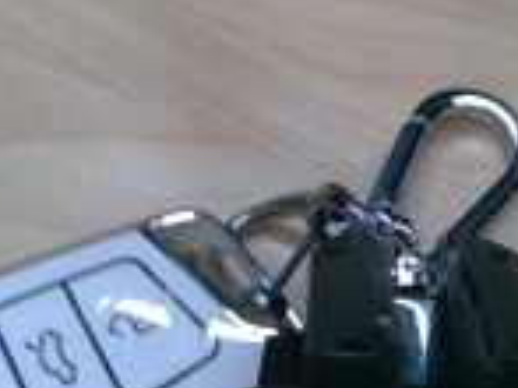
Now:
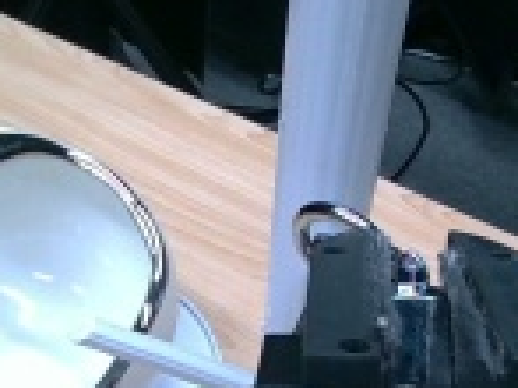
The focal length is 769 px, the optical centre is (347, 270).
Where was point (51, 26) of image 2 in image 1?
out of view
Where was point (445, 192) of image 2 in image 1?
out of view
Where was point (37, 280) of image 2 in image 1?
out of view
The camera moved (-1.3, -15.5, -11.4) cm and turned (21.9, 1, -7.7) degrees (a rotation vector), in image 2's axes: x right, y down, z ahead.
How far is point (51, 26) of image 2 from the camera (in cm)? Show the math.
Same point in image 1: out of view, so can't triangulate
Depth ≈ 145.2 cm
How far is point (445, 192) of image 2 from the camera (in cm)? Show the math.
Same point in image 1: out of view, so can't triangulate
Depth ≈ 158.3 cm
